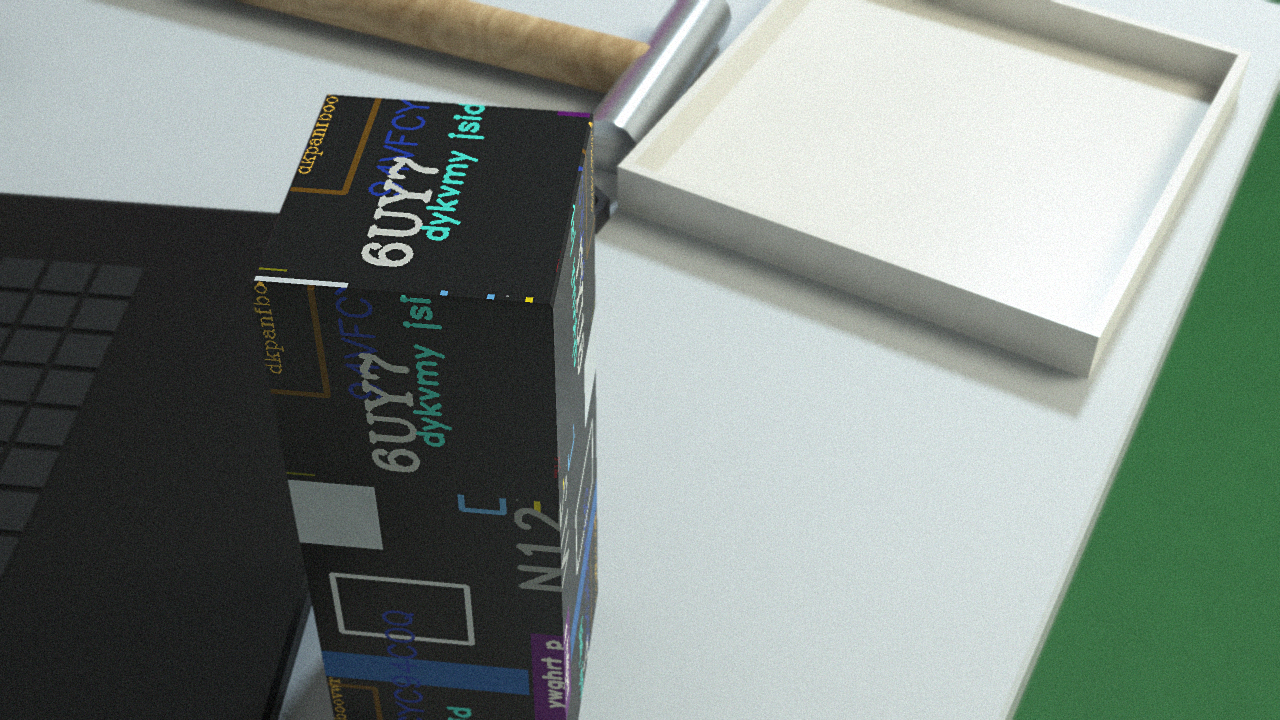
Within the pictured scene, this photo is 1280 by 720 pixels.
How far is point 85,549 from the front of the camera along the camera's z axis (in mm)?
555

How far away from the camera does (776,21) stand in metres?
0.777

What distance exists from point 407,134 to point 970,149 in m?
0.367

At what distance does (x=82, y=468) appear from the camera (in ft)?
1.903

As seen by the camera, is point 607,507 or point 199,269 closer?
point 607,507

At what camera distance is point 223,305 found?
2.096 feet

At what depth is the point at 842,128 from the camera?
73.7 centimetres

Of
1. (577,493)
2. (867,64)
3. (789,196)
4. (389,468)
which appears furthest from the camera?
(867,64)

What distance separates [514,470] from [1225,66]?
47.1 cm

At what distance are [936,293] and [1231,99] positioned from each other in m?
0.195

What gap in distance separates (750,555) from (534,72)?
0.277 metres

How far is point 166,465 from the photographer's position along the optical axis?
58.2 cm

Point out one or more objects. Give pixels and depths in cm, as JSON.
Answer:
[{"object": "tray", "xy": [946, 158], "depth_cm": 72.3}]

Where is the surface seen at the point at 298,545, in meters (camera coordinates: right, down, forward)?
(-0.110, 0.060, 0.557)

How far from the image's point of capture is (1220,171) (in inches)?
28.48

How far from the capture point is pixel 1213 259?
2.006 metres

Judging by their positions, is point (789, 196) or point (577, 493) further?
point (789, 196)

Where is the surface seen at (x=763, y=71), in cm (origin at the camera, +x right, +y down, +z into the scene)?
(5.5, -12.8, 76.6)
